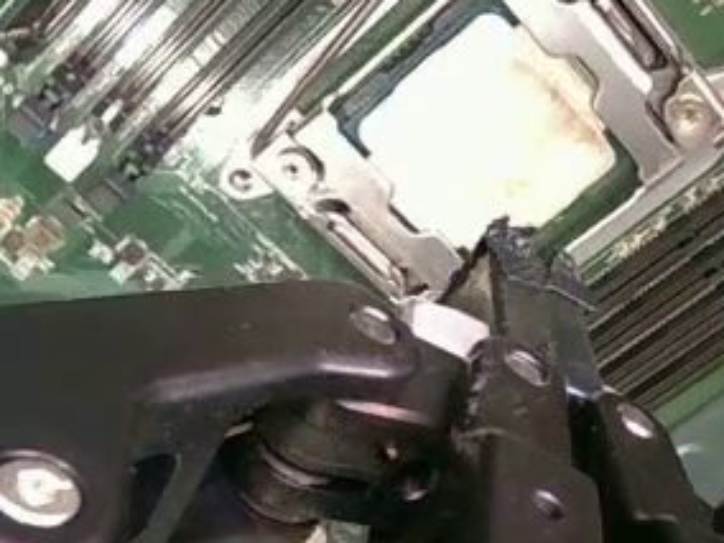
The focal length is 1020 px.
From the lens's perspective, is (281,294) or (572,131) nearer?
(281,294)

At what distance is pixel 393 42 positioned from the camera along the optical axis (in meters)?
0.206

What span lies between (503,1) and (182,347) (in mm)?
128

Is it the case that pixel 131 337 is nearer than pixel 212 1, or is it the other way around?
pixel 131 337

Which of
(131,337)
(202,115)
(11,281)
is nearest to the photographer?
(131,337)

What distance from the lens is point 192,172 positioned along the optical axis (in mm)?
228

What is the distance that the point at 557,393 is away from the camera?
0.121 m

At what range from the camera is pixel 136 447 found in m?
0.086

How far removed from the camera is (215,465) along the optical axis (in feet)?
0.358

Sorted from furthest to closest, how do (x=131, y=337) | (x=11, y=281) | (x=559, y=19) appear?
(x=11, y=281) → (x=559, y=19) → (x=131, y=337)

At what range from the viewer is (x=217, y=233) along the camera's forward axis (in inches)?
9.23

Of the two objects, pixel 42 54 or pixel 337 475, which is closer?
pixel 337 475

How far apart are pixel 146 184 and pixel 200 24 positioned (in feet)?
0.129

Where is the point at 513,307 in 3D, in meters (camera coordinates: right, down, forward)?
(0.021, 0.005, 0.140)

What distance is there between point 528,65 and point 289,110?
5.0 cm

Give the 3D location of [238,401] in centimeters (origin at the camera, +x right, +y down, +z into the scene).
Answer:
(-1.2, 1.2, 9.6)

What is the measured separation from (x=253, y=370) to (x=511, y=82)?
12.4 centimetres

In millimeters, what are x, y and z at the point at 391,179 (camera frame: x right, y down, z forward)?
(6, -19, 217)

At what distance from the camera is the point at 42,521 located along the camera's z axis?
6.8 cm

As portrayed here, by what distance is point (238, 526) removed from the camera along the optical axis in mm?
104

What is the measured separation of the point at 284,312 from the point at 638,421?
49 millimetres

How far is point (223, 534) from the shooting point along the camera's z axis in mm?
102

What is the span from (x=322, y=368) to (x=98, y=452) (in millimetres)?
33
